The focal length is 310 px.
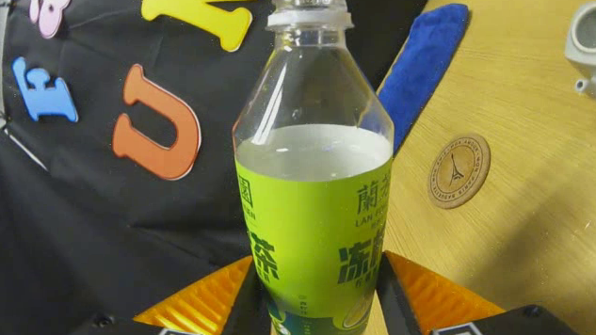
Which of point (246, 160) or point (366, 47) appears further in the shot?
point (366, 47)

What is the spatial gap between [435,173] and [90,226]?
0.968 metres

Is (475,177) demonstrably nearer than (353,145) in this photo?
No

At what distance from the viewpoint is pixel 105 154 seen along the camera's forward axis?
2.489ft

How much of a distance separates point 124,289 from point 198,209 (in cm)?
38.0

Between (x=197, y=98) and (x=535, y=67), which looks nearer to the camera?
(x=535, y=67)

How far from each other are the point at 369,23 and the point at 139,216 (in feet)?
2.826

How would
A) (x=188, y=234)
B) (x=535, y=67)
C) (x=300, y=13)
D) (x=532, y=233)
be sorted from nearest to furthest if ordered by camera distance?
1. (x=300, y=13)
2. (x=532, y=233)
3. (x=535, y=67)
4. (x=188, y=234)

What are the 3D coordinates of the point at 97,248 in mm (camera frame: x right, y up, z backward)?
(-622, -306, -757)

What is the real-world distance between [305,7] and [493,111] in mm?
284

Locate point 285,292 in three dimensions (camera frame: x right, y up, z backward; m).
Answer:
(-0.005, -0.058, -0.112)

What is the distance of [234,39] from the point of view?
0.562m

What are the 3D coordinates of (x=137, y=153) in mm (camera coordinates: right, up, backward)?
(-436, 31, -738)

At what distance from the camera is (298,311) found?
115 millimetres

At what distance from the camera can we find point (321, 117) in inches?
3.50

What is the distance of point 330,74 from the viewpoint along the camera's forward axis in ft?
0.295

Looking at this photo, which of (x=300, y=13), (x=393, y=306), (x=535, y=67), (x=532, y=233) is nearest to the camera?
(x=300, y=13)

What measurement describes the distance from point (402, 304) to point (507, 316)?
41mm

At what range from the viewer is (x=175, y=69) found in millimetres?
613

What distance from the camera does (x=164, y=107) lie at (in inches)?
26.21

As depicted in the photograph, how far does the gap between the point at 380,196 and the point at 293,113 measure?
4.3cm

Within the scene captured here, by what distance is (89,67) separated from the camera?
640mm

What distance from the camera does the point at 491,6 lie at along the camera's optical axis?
12.20 inches
